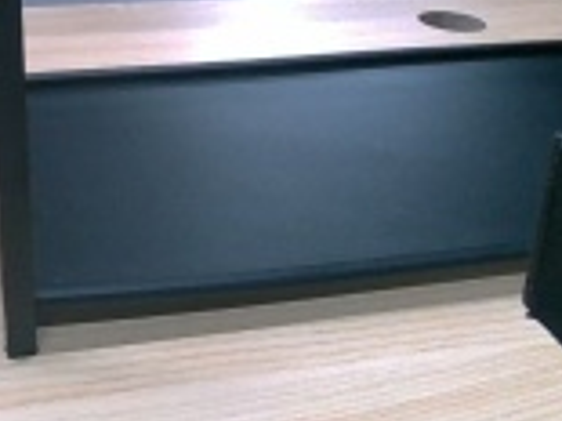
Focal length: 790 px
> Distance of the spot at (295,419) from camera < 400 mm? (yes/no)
Yes
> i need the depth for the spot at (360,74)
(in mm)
491 mm
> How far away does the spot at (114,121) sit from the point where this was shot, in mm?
402 mm
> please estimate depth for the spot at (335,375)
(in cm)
28.4 cm
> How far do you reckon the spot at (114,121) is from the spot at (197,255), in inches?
4.9 in
